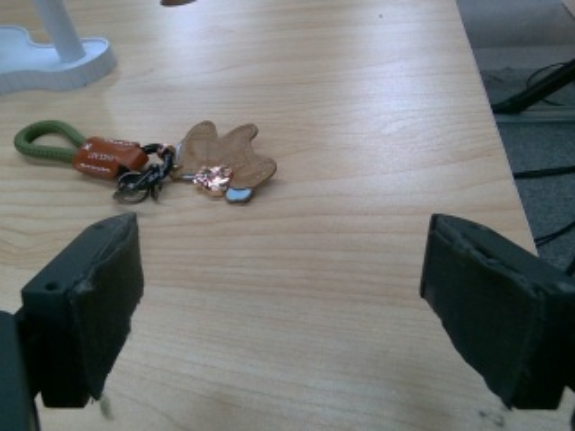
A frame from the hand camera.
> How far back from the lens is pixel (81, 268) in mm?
68 millimetres.
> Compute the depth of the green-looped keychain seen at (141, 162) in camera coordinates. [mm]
190 millimetres.
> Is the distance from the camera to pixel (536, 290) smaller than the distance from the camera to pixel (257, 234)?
Yep.
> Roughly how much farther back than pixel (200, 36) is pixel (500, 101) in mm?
1010 millimetres.
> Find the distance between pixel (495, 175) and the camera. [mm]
173 millimetres.
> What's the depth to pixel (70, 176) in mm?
201 millimetres.
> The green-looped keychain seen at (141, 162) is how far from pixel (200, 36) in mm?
173 millimetres.
